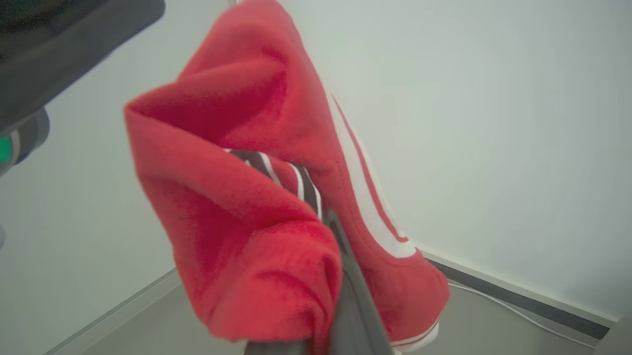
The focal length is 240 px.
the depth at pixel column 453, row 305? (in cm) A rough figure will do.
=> 63 centimeters.
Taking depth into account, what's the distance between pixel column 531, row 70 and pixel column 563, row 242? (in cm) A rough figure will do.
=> 35 centimeters.
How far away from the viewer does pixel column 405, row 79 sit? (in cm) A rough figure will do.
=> 54 centimeters.
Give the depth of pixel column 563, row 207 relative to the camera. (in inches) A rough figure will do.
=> 18 inches.
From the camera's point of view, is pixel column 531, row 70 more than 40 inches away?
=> Nope.
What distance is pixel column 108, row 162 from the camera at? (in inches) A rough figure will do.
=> 22 inches.
